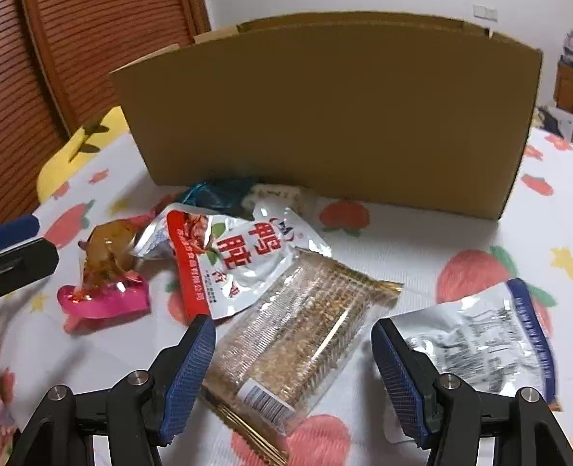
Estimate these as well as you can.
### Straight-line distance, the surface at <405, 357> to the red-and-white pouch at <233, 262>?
10.8 cm

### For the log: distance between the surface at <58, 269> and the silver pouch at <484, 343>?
30.9 cm

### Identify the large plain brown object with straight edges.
It is a cardboard box.

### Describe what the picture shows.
Black gripper fingers are near several shiny wrapped packets lying beside a brown cardboard box on a white surface with a red fruit-like print.

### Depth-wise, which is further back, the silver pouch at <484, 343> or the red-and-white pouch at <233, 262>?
the red-and-white pouch

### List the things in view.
Box, shiny wrapped packets, patterned tabletop, black gripper fingers

